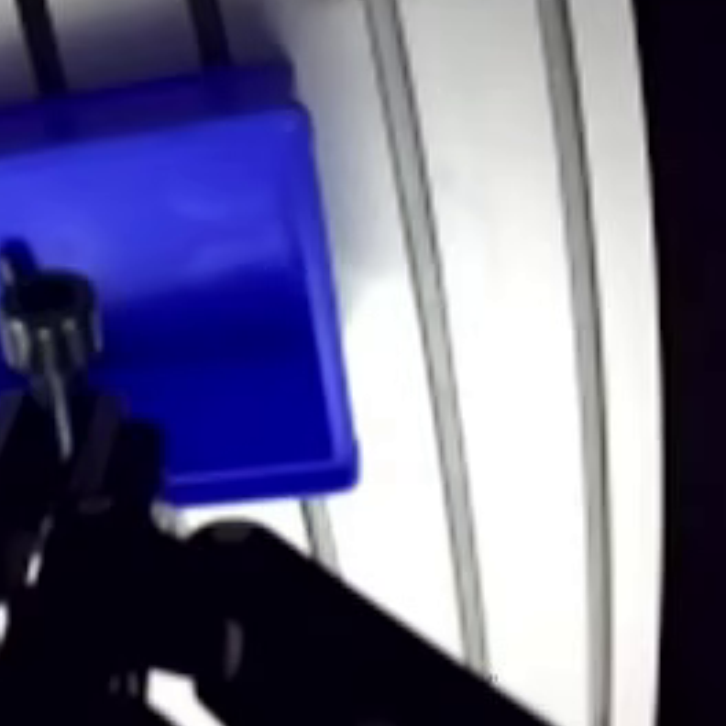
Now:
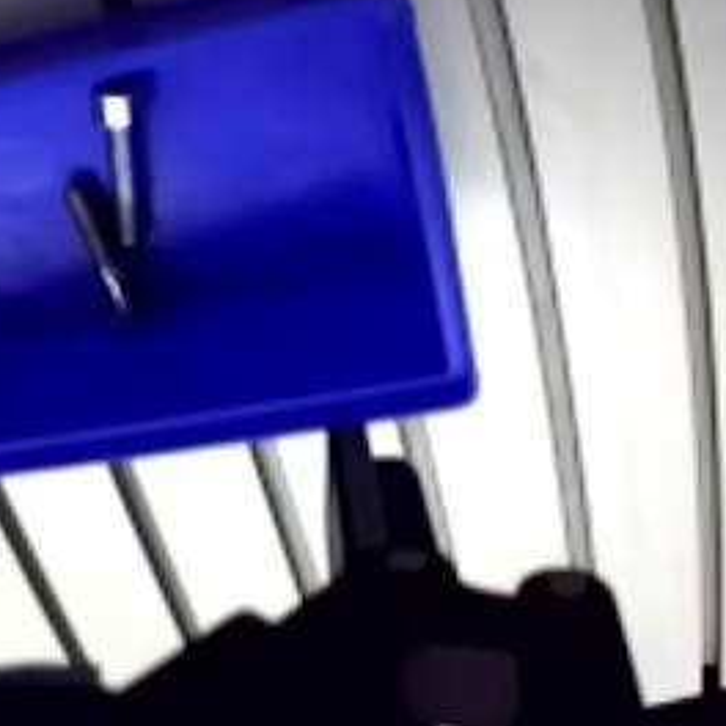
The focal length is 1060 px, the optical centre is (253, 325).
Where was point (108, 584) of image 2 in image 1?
hidden
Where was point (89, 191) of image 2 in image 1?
[18, 261]
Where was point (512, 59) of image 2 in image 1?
[422, 159]
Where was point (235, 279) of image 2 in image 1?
[148, 351]
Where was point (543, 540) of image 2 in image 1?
[438, 617]
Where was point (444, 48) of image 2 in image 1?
[356, 145]
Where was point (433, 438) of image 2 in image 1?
[331, 509]
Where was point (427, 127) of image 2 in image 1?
[321, 236]
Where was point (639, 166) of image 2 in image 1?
[539, 265]
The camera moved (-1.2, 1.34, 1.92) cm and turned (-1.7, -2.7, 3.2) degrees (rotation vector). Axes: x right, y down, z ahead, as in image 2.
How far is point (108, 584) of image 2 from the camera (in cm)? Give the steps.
In image 1: hidden, so can't triangulate
Estimated depth ≈ 38.5 cm
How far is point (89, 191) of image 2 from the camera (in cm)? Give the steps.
In image 1: (18, 261)
Lens distortion: small
With the camera's turn undone = (18, 261) rotated by (1.7, 2.7, -3.2) degrees = (65, 242)
Shift in y = 242 − 191 = 51 px
Pixels from centre = 242 − 325 = -83 px
Depth = (focal length × move down − pixels from centre × move ahead) ÷ shift = (1060 × 1.34 − (-83) × 1.92) ÷ 51 = (1420.4 − (-159.36)) ÷ 51 = 1579.76 ÷ 51 = 31.0 cm
